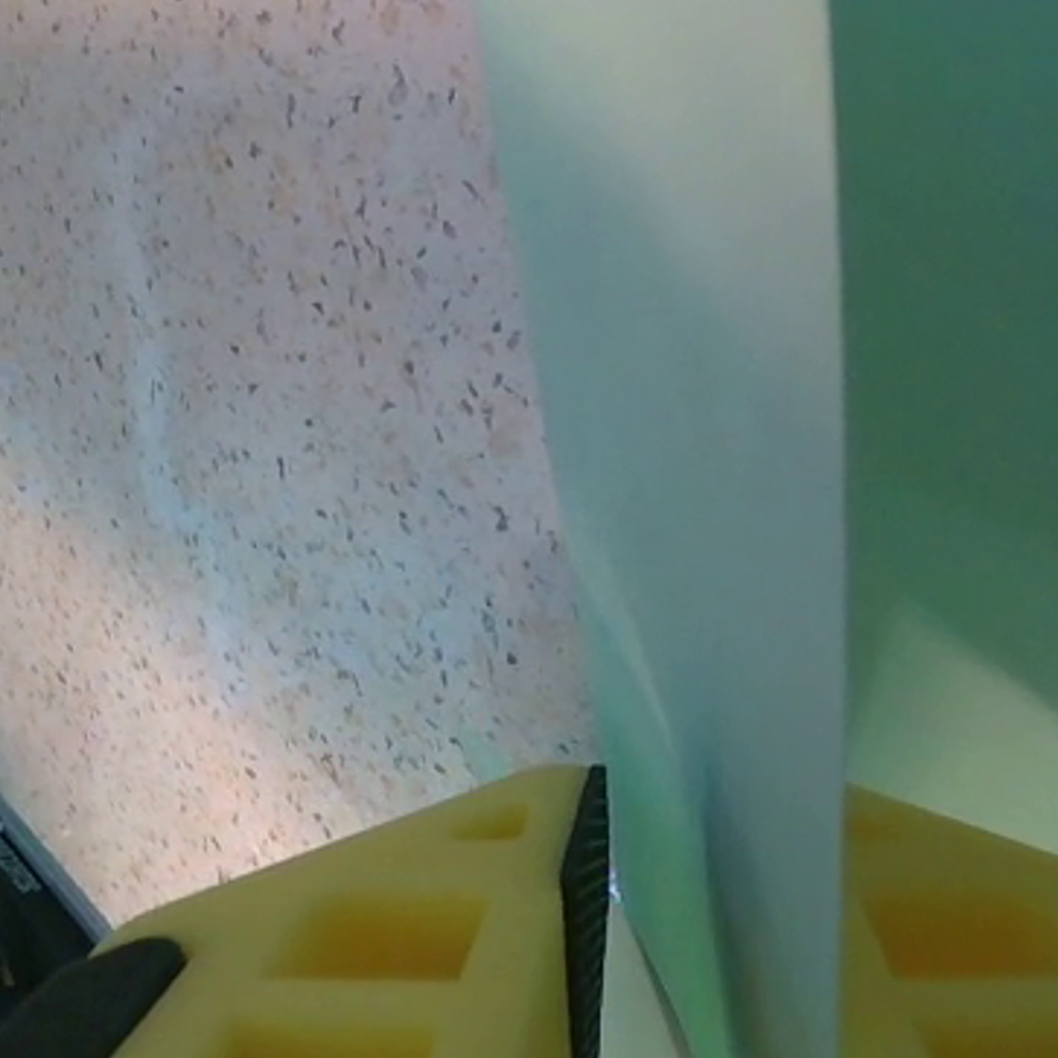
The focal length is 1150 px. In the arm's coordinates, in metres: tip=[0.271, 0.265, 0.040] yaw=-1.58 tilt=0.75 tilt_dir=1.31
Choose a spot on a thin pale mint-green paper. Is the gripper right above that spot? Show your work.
Thin pale mint-green paper: at (593, 13)
Where the gripper would land: (862, 682)
Error right in the picture ≈ -0.023 m
Error up in the picture ≈ 0.064 m
Picture right, in the arm's axes = (cos(yaw), sin(yaw)) = (cos(-1.58), sin(-1.58)) = (-0.009, -1.000)
Picture up, in the arm's axes = (-sin(yaw), cos(yaw)) = (1.000, -0.009)
Move = error right × picture right + error up × picture up = -0.023 × (-0.009, -1.000) + 0.064 × (1.000, -0.009) = (0.064, 0.022) m
Goal = tip + move = (0.271, 0.265) + (0.064, 0.022) = (0.335, 0.287) m
Distance to move = √(0.064² + 0.022²) = 0.068 m
Lined up (within 0.02 m)? 0.068 ≥ 0.02, so no
